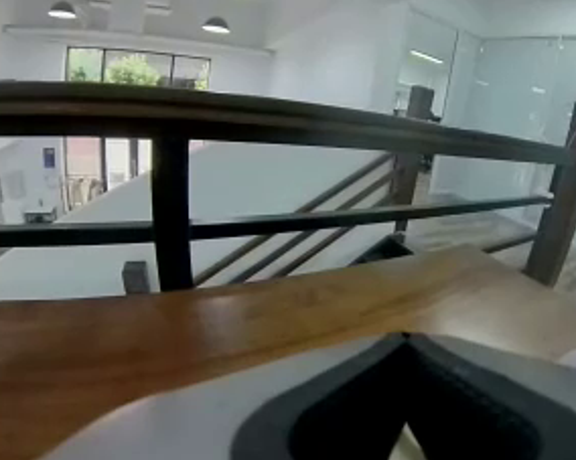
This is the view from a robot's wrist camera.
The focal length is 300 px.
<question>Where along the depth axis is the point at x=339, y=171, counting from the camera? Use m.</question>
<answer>2.23 metres</answer>
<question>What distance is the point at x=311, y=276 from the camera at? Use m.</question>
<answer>0.56 metres</answer>
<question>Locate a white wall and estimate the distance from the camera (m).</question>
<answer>x=331, y=53, 3.61 metres</answer>
